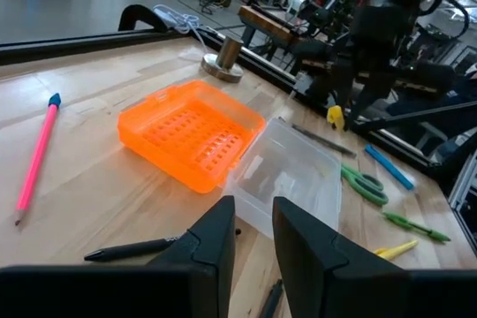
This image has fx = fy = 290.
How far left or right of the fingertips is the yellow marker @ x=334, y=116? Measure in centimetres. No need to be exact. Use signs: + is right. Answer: 12
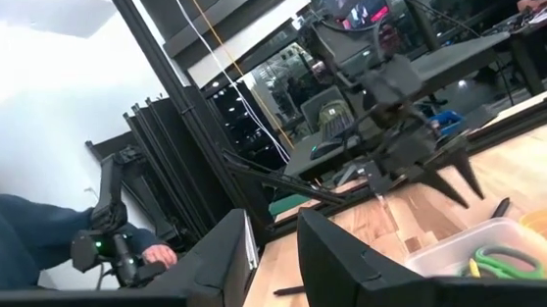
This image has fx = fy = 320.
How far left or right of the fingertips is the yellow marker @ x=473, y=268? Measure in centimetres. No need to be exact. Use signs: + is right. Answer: 26
